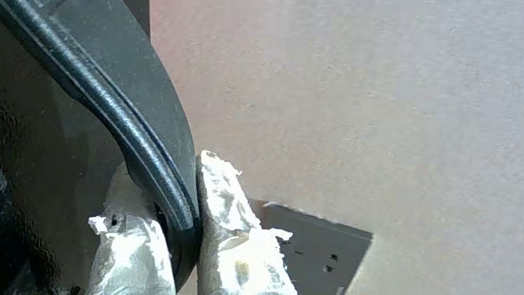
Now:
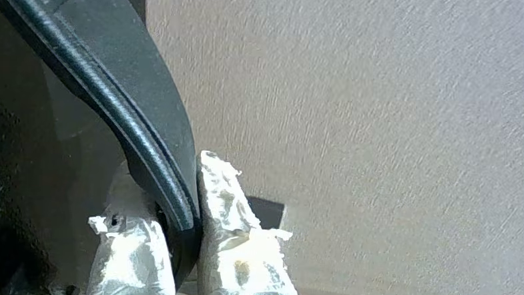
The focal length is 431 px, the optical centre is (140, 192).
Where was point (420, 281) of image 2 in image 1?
out of view
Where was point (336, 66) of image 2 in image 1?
[451, 103]
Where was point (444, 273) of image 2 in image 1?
out of view
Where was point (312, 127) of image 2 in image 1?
[415, 161]
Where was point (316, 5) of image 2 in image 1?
[439, 44]
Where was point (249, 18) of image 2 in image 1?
[364, 53]
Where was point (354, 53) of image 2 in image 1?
[473, 91]
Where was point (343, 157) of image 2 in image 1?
[444, 191]
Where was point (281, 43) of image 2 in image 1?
[394, 78]
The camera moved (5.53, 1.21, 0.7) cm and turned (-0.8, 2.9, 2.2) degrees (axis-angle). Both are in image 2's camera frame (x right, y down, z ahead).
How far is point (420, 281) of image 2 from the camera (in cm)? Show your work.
Same point in image 1: out of view, so can't triangulate
Depth by eye: about 35.1 cm
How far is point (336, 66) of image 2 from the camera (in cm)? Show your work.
Same point in image 1: (451, 103)
Lens distortion: small
Without the rotation = (451, 103) rotated by (0.8, -2.9, -2.2) degrees = (416, 89)
Disparity in x = 416 - 336 = 80 px
Pixels from centre = 416 - 140 = 276 px
Depth = (focal length * move right - pixels from centre * move ahead) / disparity = (431 * 5.53 - 276 * 0.7) / 80 = (2383.43 - 193.2) / 80 = 2190.23 / 80 = 27.4 cm
